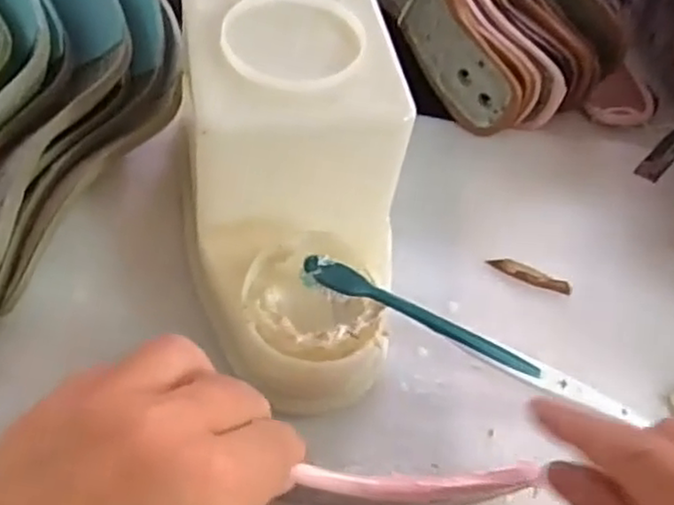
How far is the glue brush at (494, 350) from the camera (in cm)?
33.3
